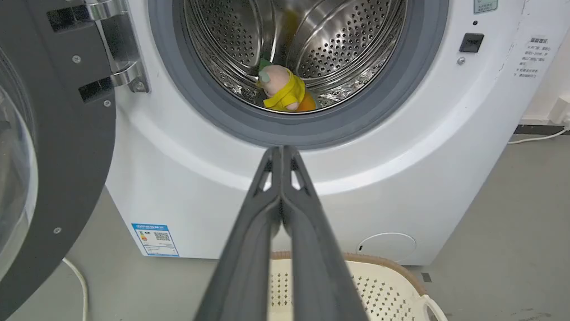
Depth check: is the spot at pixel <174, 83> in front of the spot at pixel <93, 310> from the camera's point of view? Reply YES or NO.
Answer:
YES.
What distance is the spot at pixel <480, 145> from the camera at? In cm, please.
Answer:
Looks like 37.7 cm.
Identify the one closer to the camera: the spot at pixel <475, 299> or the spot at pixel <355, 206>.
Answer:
Pretty sure it's the spot at pixel <355, 206>.
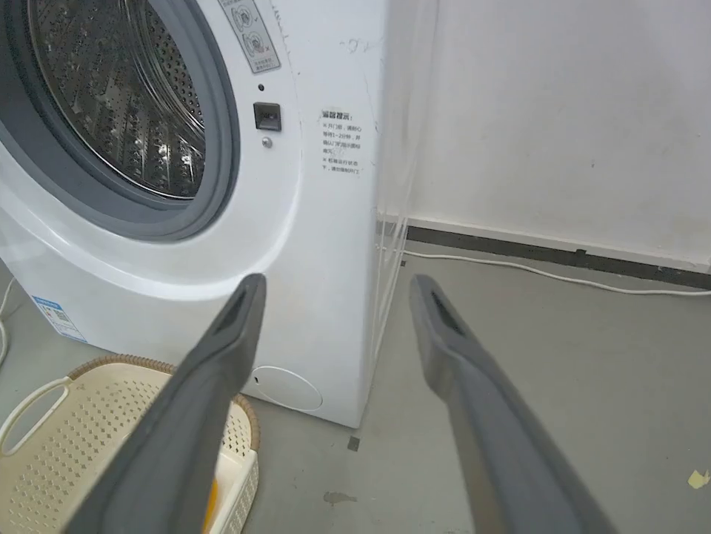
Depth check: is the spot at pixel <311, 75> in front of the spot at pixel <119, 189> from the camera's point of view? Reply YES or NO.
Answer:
YES.
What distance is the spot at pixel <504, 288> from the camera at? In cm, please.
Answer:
Looks like 84.2 cm.
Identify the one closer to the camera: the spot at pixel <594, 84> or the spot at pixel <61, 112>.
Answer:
Pretty sure it's the spot at pixel <61, 112>.
